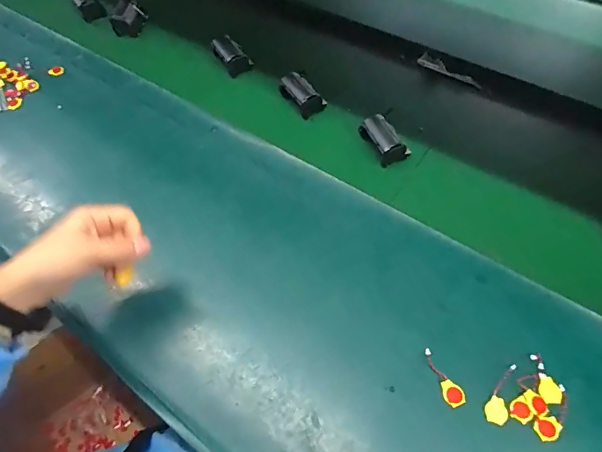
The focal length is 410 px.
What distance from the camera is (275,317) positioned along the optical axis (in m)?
0.479

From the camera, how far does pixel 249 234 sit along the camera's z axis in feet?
1.784

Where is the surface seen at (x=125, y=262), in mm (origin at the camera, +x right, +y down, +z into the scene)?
(-177, 37, 402)

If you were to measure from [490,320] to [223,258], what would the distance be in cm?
31.7

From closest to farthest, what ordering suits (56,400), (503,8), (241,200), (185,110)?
(241,200)
(185,110)
(503,8)
(56,400)

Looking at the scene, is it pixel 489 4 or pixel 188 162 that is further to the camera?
pixel 489 4

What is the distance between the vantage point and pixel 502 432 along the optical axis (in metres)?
0.408

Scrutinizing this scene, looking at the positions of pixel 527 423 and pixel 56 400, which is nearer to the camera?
pixel 527 423

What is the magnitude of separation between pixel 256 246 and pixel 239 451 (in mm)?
237

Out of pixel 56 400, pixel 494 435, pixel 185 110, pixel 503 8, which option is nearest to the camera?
pixel 494 435

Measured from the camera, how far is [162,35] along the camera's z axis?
2.482ft

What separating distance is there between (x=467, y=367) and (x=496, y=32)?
27.54 inches

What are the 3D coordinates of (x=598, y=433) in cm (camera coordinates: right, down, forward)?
(28.1, 19.7, 40.8)

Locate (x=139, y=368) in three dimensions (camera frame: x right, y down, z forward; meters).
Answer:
(-0.174, 0.154, 0.432)

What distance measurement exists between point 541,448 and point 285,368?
0.253 meters

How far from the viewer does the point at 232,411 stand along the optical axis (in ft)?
1.366

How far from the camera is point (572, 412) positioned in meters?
0.418

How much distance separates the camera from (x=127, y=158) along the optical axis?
601mm

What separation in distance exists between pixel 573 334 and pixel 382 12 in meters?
0.768

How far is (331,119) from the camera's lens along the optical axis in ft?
2.077

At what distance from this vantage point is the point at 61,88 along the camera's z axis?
0.689m

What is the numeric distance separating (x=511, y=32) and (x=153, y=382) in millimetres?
877

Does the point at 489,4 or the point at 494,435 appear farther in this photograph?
the point at 489,4
